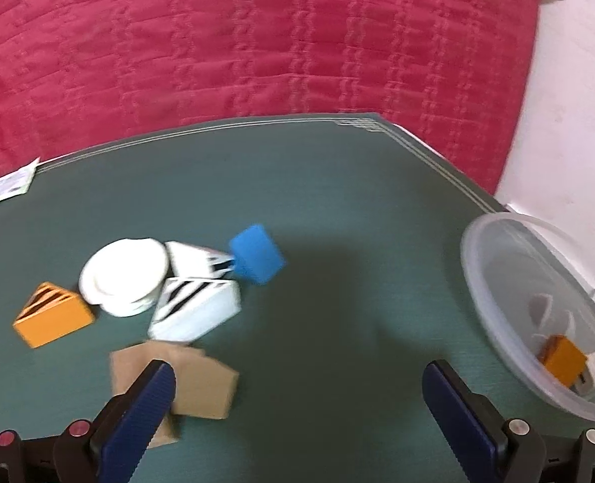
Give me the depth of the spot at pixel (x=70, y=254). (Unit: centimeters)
Estimated at 22.9 cm.
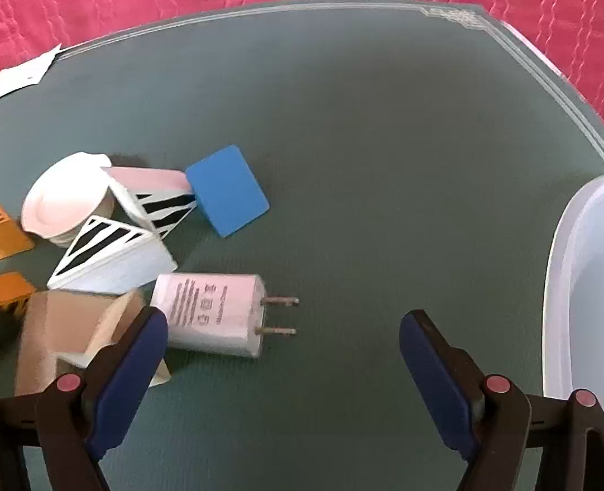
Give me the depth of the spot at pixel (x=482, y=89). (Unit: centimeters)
Estimated at 23.6 cm.
